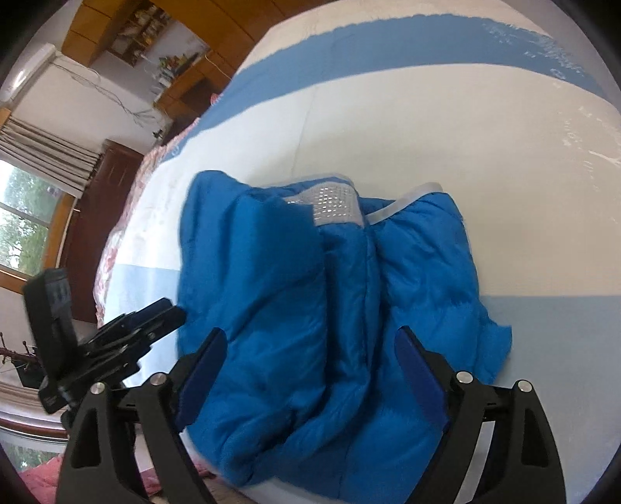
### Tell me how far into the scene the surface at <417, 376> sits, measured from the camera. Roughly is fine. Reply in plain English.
From the lens, the surface at <417, 376> is about 83 millimetres away.

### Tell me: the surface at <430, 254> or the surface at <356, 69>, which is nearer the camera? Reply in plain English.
Out of the surface at <430, 254> and the surface at <356, 69>, closest to the camera is the surface at <430, 254>.

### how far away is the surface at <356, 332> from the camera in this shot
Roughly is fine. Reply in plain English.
The surface at <356, 332> appears at a camera distance of 149 millimetres.

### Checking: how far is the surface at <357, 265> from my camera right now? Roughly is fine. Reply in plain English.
The distance between the lens and the surface at <357, 265> is 160 millimetres.

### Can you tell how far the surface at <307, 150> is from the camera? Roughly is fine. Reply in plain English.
In this image, the depth of the surface at <307, 150> is roughly 297 millimetres.

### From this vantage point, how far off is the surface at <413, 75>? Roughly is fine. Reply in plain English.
From the viewpoint of this photo, the surface at <413, 75> is 246 millimetres away.

